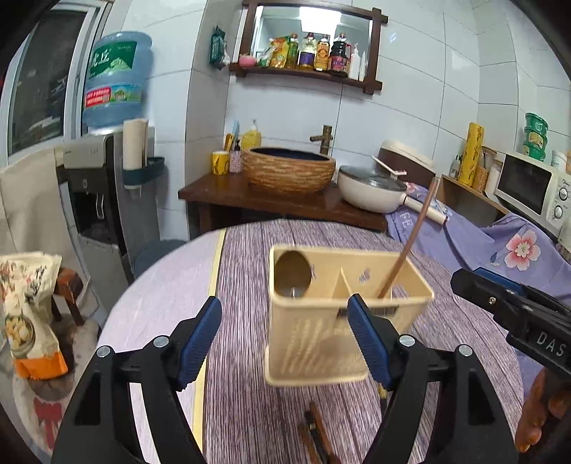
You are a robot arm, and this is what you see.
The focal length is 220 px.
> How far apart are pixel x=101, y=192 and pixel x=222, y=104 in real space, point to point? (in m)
~0.734 metres
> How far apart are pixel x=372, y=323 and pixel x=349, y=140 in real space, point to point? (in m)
~1.135 metres
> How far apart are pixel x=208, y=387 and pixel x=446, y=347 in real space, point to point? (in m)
~0.372 metres
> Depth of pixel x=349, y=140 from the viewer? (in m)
~1.027 metres
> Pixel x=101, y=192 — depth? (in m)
~0.556 metres
